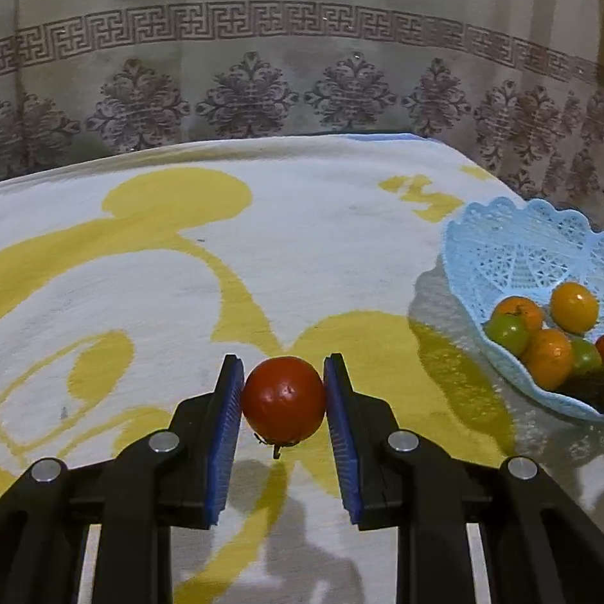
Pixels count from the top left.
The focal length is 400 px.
Along the viewing direction, how far away is the yellow-printed towel?
Answer: Its depth is about 9.9 inches.
For this photo, is the blue lattice basket or the red tomato located at (281, 399) closer to the camera?
Answer: It's the red tomato.
Checking: how far is the blue lattice basket located at (503, 248) from the yellow-printed towel located at (42, 315)?
Answer: 14.4 inches or so.
Depth of the green fruit located at (506, 329) from the viewer?
Answer: 8.0 inches from the camera.
I'm about to grab the red tomato located at (281, 399). How wide is it?
Answer: About 1.0 inches across.
